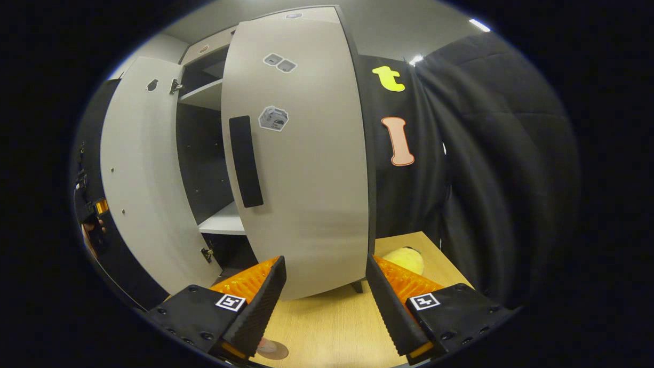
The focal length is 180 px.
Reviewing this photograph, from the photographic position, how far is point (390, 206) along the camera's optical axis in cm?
90.8

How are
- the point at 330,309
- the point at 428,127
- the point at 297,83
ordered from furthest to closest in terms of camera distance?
the point at 428,127 > the point at 330,309 > the point at 297,83

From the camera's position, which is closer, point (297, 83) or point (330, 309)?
point (297, 83)

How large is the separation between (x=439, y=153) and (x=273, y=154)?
1025 millimetres

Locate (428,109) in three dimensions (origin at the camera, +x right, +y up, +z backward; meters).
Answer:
(0.685, 0.580, -0.899)

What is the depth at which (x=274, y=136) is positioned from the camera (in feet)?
0.871

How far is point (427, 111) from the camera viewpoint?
90.3 cm

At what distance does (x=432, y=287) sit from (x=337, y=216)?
0.900 feet

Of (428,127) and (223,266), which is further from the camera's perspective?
(428,127)

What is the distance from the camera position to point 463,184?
731mm

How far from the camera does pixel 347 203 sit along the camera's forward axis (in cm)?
34.5

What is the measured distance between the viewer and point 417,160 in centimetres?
91.2

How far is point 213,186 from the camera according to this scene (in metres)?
0.534

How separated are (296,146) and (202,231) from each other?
1.383 ft

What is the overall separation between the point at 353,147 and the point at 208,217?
524 mm

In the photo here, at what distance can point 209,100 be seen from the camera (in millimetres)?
396

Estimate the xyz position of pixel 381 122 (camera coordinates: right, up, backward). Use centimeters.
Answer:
(30.3, 38.8, -86.1)

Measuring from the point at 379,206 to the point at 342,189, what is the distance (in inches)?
24.84

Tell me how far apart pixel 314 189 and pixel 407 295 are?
0.260m

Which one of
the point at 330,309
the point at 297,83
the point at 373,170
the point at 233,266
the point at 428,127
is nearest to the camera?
the point at 297,83

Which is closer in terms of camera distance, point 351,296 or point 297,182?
point 297,182

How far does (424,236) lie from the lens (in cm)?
81.5

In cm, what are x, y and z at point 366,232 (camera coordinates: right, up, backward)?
(9.5, -13.1, -38.1)
